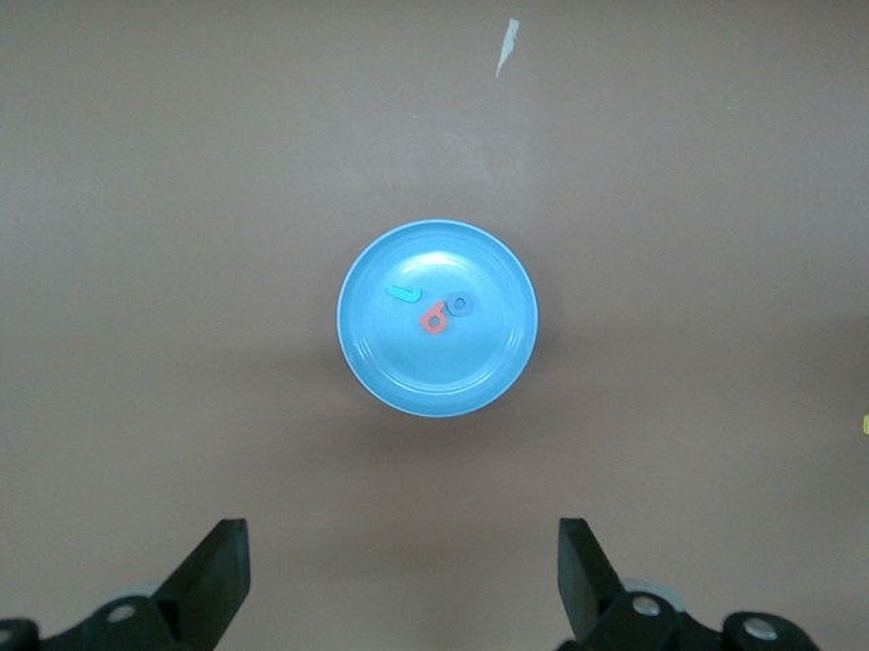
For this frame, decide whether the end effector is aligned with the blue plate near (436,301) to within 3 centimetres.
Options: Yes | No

No

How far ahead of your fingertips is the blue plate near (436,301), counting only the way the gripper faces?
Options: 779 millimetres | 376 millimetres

376 millimetres

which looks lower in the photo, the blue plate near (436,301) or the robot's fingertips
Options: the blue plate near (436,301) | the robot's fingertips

the robot's fingertips

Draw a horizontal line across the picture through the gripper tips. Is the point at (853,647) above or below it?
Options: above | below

below

